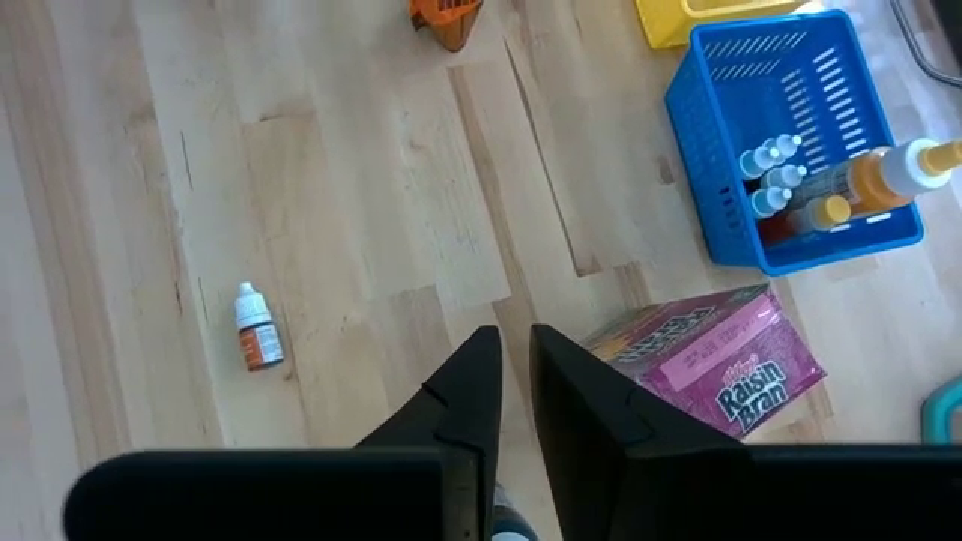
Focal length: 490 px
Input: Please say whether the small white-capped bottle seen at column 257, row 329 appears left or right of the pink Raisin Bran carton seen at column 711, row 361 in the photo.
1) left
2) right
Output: 1)
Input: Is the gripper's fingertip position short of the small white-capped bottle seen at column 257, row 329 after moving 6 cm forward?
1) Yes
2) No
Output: 1)
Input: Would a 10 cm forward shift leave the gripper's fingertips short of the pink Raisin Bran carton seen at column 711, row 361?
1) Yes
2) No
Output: 2)
